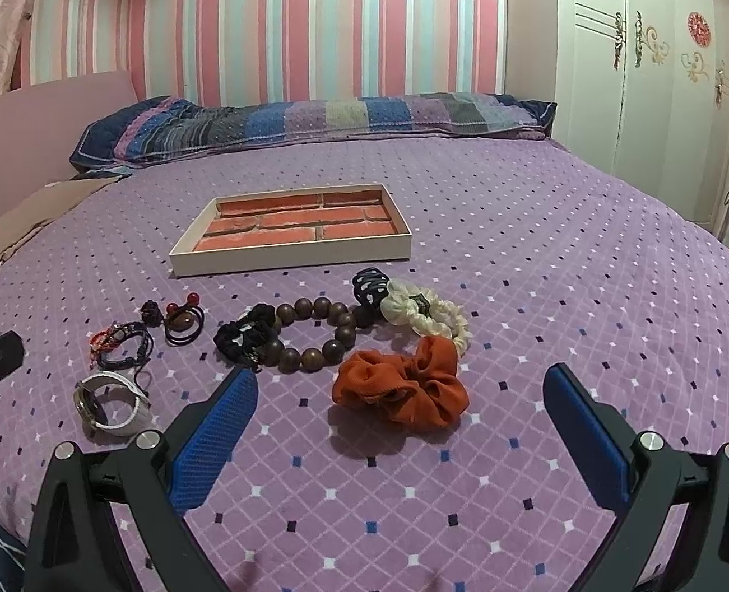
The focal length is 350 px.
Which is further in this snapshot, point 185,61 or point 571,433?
point 185,61

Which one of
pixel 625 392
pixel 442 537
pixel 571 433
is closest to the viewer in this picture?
pixel 571 433

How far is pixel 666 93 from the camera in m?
1.011

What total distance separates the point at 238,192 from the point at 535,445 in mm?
759

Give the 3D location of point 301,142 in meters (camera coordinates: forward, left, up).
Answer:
(1.201, 0.248, 0.572)

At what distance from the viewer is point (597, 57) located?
3.294 ft

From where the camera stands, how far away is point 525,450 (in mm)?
219

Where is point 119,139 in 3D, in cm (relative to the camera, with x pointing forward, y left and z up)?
(121.2, 118.8, 70.2)

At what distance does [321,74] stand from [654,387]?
1.975 meters

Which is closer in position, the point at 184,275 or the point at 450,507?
the point at 450,507

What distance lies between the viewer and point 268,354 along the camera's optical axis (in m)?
0.299

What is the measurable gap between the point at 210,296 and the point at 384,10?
1.856 m

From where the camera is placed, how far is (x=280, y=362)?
29.8 centimetres

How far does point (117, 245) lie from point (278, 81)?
153.9 centimetres

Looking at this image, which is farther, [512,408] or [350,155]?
[350,155]

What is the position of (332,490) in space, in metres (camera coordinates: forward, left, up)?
(0.211, 0.024, -0.134)

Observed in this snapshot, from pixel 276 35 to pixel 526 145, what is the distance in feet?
4.773

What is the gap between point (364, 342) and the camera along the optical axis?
0.321 metres

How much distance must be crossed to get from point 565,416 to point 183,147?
1514mm

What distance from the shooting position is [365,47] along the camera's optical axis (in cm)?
153.1

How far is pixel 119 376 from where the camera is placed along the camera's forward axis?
250mm

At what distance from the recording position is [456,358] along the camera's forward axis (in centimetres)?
24.8

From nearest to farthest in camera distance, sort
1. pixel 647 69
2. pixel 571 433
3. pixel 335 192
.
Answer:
pixel 571 433 → pixel 335 192 → pixel 647 69
